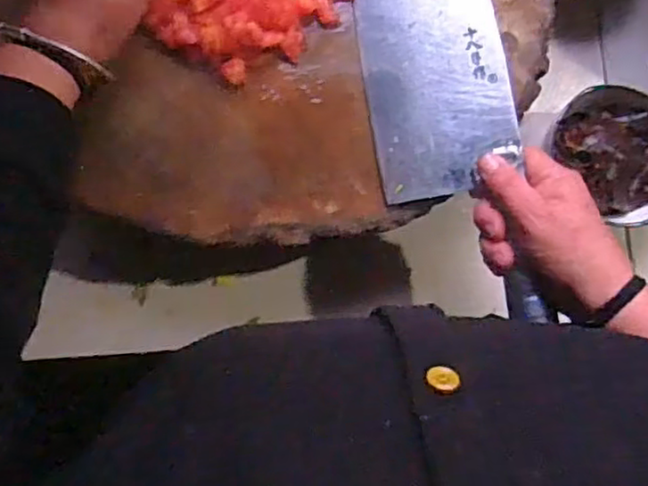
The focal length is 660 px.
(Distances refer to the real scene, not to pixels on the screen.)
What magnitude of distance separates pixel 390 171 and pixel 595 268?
0.472 ft

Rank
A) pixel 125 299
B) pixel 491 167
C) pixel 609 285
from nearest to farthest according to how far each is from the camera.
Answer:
pixel 609 285 → pixel 491 167 → pixel 125 299

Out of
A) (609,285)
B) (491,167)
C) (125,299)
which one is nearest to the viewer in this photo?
(609,285)

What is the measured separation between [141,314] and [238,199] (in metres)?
0.16

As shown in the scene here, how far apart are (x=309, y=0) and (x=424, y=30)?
0.08 metres

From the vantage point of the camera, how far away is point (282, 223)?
1.496 feet

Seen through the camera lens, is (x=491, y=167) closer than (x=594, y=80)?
Yes

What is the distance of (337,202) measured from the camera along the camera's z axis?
45.8cm

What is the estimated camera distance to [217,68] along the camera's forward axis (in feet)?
1.45

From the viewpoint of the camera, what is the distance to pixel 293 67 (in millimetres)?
453

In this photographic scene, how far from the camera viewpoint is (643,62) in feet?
2.02

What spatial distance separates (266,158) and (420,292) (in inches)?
7.58

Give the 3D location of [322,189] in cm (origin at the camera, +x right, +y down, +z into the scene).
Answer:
(-0.1, -4.0, 45.8)

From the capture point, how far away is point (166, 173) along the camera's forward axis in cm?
44.6

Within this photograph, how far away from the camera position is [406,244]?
1.848ft

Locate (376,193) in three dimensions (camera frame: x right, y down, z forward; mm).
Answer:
(37, -37, 456)

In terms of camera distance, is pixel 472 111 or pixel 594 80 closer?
pixel 472 111

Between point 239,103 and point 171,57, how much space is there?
0.06 metres

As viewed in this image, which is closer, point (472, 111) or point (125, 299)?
point (472, 111)

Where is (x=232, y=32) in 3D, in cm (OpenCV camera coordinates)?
(-6.1, -14.2, 42.4)

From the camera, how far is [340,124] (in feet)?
1.50

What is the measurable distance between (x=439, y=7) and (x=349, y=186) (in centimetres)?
14.2

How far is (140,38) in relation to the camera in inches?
17.37
